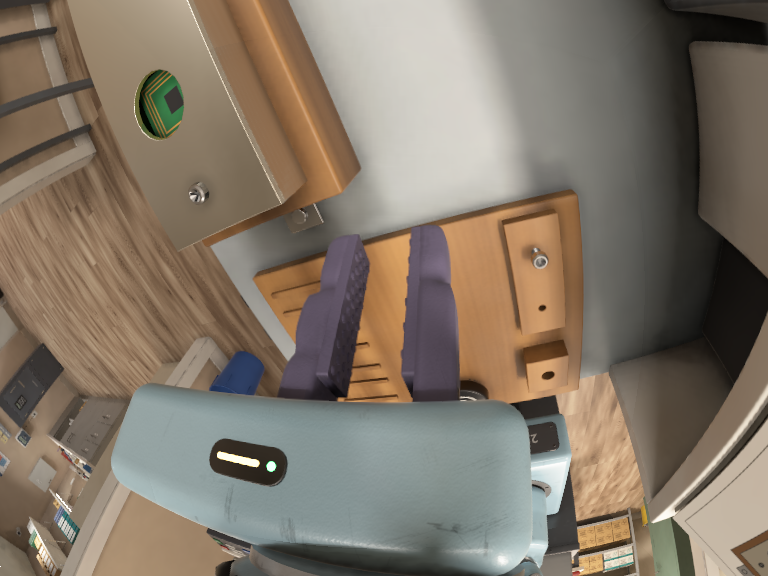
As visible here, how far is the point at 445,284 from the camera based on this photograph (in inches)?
3.58

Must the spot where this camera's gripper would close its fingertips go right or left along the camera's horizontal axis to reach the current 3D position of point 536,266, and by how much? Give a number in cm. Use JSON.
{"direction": "right", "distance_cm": 6.8}

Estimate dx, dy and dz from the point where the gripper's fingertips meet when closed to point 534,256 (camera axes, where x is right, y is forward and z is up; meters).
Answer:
(0.066, 0.039, 0.000)

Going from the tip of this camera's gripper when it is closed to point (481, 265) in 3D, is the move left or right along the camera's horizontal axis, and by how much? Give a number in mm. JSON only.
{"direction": "right", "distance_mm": 45}

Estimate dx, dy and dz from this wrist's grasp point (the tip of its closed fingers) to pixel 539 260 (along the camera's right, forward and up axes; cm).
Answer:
(7.0, 4.2, -0.1)

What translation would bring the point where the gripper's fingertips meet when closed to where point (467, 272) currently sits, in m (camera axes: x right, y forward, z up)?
(0.038, 0.071, -0.007)

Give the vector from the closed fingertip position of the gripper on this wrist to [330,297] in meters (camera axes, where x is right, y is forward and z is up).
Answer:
(-0.026, -0.020, -0.019)

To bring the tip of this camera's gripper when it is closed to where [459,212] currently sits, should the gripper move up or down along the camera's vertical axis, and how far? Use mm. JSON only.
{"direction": "up", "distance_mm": 26}

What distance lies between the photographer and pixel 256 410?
63 mm

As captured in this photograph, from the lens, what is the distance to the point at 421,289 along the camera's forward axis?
0.091 m

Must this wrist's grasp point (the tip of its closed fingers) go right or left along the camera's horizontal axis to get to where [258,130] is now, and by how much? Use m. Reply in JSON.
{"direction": "left", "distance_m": 0.057}

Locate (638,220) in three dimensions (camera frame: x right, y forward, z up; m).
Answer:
(0.154, 0.157, 0.041)

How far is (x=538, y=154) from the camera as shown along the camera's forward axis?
0.494 ft

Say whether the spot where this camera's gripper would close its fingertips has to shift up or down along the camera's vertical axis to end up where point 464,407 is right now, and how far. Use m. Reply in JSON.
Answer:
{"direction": "down", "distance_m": 0.037}

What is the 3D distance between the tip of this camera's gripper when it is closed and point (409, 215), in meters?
0.071

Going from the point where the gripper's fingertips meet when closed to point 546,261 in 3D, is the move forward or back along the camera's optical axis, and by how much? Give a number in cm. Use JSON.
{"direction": "forward", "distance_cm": 3.8}

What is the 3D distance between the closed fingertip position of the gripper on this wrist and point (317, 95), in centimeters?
8.5
